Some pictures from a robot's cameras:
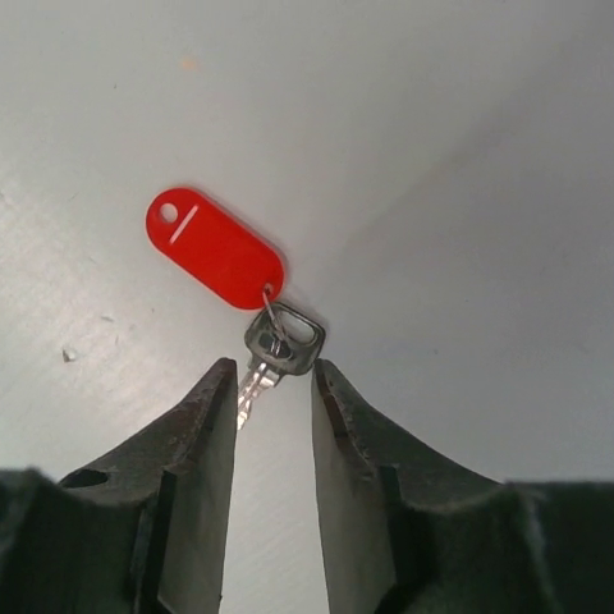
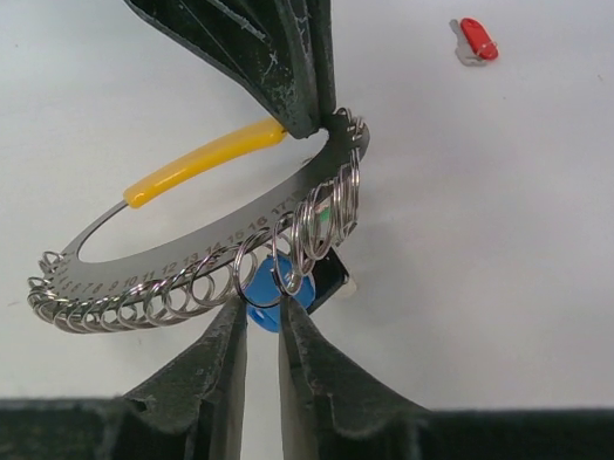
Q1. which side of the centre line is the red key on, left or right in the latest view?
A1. right

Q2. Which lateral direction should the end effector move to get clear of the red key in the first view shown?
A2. right

